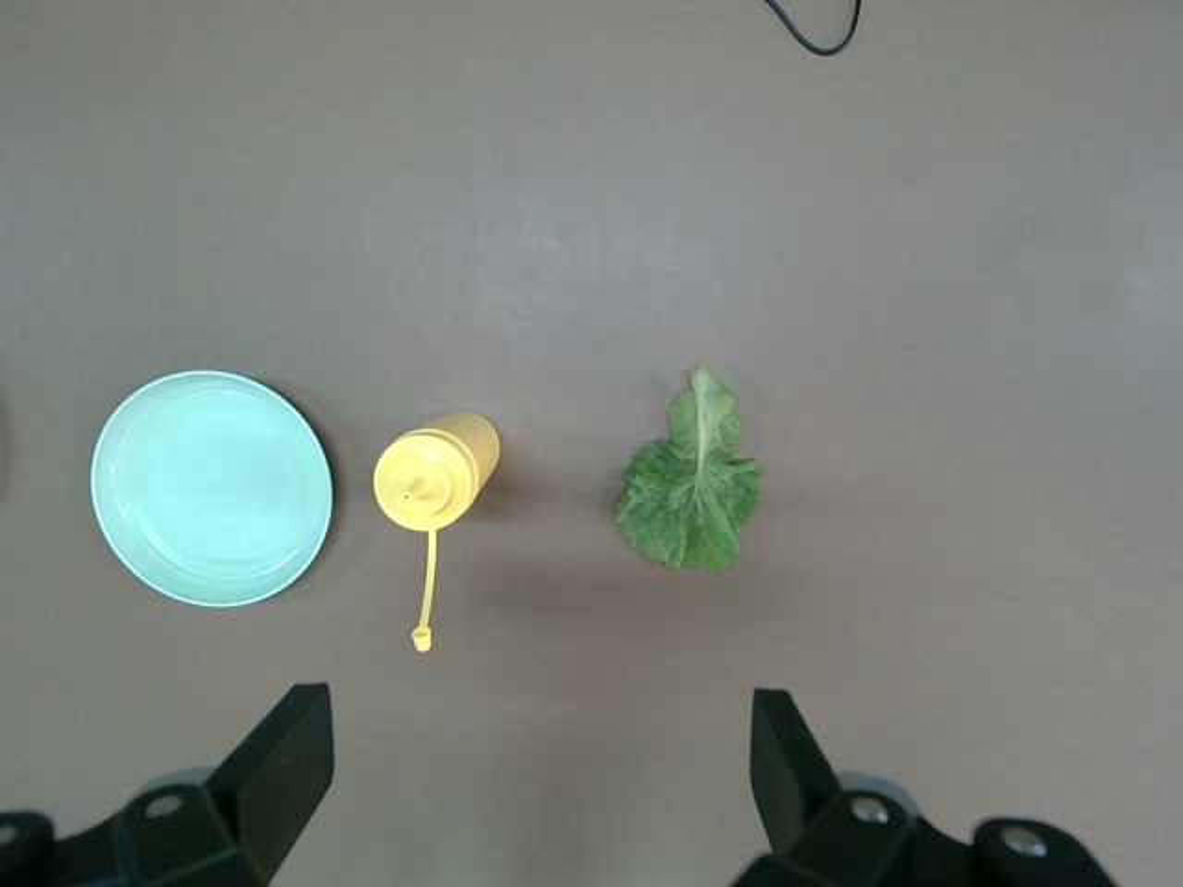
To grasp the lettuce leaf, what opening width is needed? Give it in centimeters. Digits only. 10.6
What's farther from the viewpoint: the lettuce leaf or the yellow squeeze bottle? lettuce leaf
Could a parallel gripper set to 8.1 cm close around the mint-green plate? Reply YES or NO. NO.
